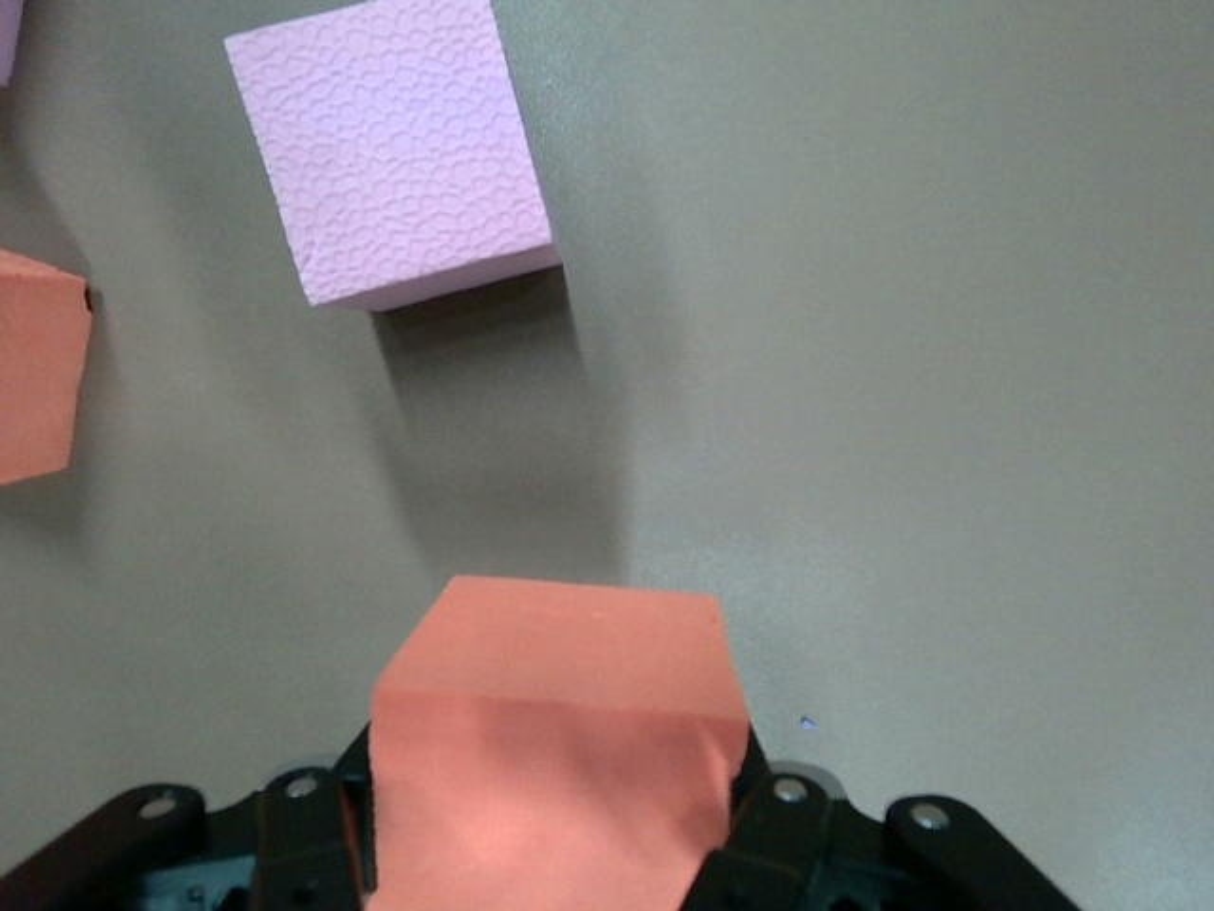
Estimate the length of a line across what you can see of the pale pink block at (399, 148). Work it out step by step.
Physical span ≈ 5.9 cm
Edge pixels: (269, 183), (520, 116)
Span in pixels = √((520 − 269)² + (183 − 116)²) = 260 px
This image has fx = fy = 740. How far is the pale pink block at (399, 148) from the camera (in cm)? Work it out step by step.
Depth = focal length × physical span ÷ span in pixels = 740 × 5.9 ÷ 260 = 16.8 cm
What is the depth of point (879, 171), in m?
0.230
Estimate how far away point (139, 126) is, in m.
0.219
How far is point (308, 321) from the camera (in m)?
0.231
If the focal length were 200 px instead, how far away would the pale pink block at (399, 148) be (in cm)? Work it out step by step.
Depth = focal length × physical span ÷ span in pixels = 200 × 5.9 ÷ 260 = 4.5 cm
